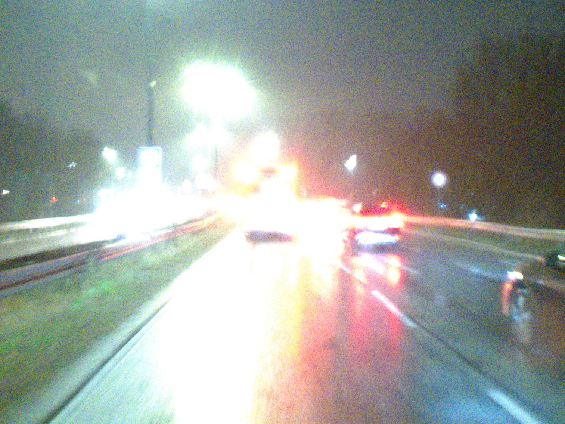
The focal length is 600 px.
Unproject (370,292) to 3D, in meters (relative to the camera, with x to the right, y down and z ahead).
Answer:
(1.61, 1.40, 10.99)

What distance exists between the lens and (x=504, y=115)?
34689mm

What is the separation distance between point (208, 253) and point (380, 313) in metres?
11.3

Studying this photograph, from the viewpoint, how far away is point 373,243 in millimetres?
20834

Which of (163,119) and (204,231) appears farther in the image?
(204,231)

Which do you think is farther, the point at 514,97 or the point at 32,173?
the point at 32,173

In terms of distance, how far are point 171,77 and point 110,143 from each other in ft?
8.08

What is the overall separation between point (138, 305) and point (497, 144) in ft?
88.0

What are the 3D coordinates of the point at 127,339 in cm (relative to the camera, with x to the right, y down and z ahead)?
(-181, 141, 706)

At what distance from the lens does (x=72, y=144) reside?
6030 cm

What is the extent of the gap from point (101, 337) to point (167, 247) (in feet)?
37.1

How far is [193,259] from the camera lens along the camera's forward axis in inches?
663

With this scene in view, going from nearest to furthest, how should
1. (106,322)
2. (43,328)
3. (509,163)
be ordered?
(43,328)
(106,322)
(509,163)

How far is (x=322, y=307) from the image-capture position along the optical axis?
31.0ft

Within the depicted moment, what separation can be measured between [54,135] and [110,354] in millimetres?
57587

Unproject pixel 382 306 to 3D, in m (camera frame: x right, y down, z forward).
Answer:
(1.55, 1.40, 9.36)

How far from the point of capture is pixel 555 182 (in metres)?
29.8

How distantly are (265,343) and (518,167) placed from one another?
29.0m

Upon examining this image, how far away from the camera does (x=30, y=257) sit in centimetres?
952

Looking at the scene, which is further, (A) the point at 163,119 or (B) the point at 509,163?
(B) the point at 509,163

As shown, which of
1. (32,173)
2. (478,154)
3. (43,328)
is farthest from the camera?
(32,173)

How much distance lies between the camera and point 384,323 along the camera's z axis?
26.4 ft

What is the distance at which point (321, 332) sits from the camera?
756cm
